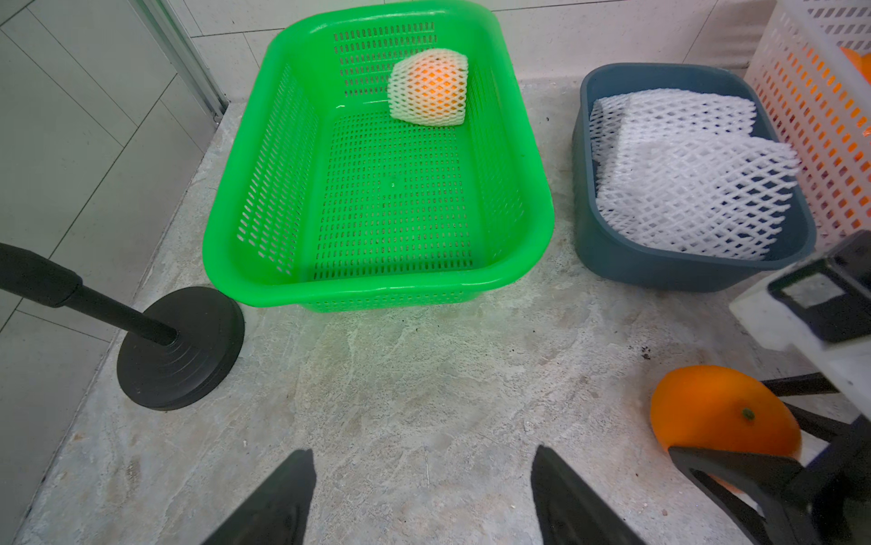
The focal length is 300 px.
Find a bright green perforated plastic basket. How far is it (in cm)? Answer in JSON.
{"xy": [376, 287], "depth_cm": 20.1}
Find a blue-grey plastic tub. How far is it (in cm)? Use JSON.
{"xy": [659, 279], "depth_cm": 26.7}
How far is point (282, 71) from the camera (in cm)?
35.1
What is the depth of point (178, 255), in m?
0.350
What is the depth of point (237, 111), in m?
0.468
